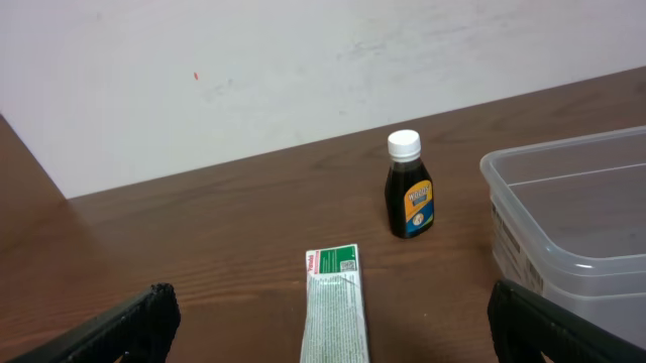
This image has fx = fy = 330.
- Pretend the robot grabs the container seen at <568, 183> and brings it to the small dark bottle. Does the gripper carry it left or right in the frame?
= left
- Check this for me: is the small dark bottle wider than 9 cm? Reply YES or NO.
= NO
